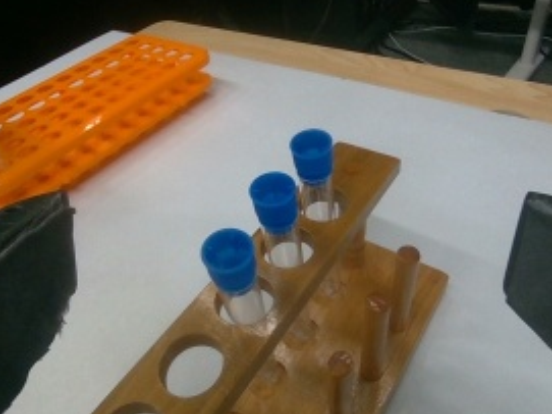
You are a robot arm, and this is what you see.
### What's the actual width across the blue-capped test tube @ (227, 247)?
Approximately 1.3 centimetres.

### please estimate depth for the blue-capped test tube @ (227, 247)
The camera is 14.1 centimetres from the blue-capped test tube @ (227, 247).

